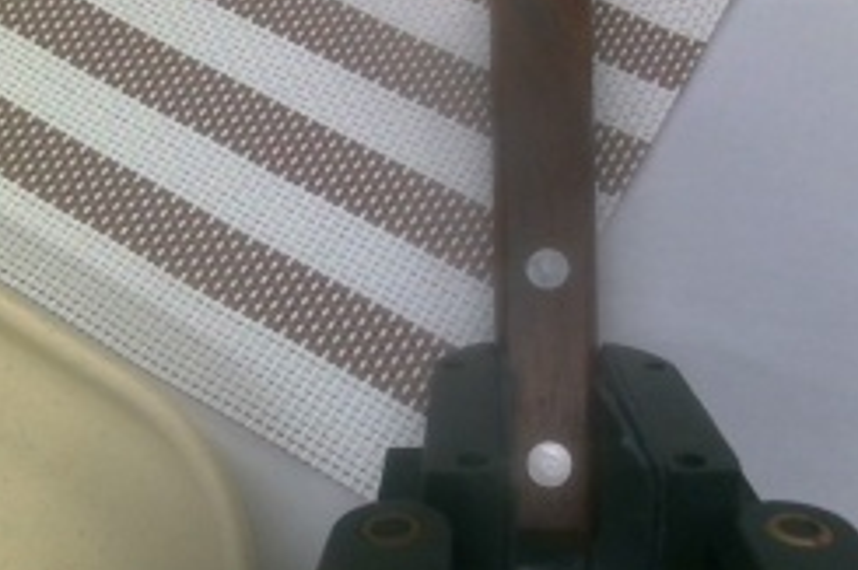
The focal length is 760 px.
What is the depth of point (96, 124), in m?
0.125
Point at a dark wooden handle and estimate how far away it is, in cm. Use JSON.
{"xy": [548, 85], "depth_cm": 9.2}
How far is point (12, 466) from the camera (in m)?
0.105
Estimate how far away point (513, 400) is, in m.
0.084
